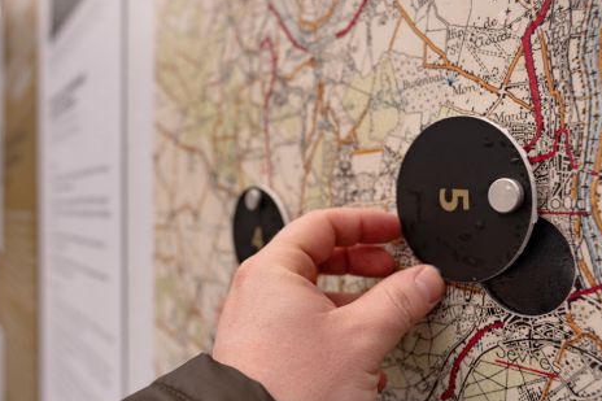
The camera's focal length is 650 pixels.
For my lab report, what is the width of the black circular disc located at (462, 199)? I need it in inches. My estimate is 3.1 inches.
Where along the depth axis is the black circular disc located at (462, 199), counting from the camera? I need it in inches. I'd estimate 12.3 inches.
